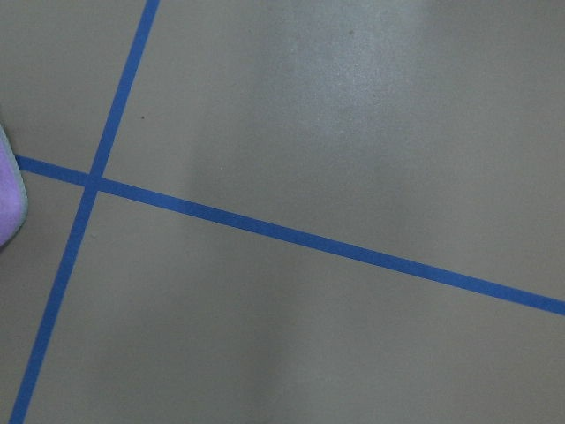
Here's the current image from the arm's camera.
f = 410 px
In this image, is pixel (193,145) over 710 millimeters away from the camera?
Options: Yes | No

No

In this image, is pixel (75,95) over 800 millimeters away from the camera?
Options: No | Yes

No

In this image, is pixel (167,102) over 660 millimeters away from the camera?
Options: No | Yes

No

In this image, is pixel (415,342) over 140 millimeters away from the camera?
Options: No | Yes

Yes

